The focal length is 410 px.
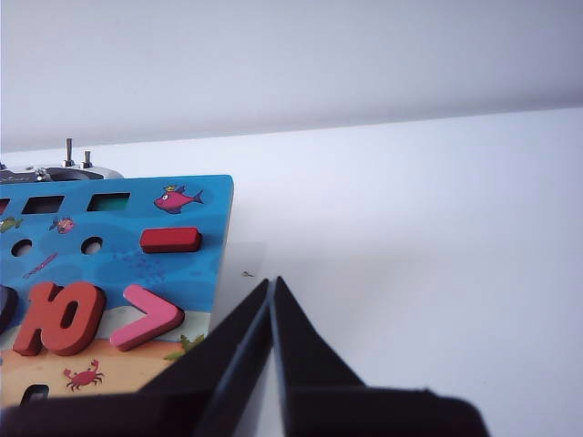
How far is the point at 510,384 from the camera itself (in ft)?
0.701

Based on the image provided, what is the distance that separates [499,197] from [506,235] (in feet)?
0.192

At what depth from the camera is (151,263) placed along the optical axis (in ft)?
0.777

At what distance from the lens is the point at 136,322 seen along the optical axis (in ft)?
0.688

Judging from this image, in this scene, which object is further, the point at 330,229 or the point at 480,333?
the point at 330,229

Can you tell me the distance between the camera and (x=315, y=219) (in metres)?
0.361

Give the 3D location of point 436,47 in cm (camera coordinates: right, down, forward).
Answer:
(17.2, -20.7, 51.0)

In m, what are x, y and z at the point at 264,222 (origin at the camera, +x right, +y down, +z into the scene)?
(-0.028, 0.005, 0.365)

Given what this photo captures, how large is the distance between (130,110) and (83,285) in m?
0.407

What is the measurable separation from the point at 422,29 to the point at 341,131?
0.151m

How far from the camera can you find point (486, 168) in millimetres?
410

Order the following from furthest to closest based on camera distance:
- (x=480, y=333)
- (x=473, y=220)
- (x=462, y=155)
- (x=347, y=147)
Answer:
(x=347, y=147), (x=462, y=155), (x=473, y=220), (x=480, y=333)

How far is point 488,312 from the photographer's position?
0.837ft

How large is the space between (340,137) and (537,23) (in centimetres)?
26.6

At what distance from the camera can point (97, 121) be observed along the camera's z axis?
58.1cm

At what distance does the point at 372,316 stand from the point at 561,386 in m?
0.103

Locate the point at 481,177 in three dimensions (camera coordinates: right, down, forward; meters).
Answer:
(0.176, -0.038, 0.397)

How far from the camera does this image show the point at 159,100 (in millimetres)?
561

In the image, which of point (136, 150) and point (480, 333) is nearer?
point (480, 333)

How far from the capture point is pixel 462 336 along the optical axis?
242mm

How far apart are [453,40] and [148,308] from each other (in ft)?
1.549

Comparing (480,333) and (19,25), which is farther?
(19,25)

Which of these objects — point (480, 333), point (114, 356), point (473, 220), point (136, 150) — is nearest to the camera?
point (114, 356)
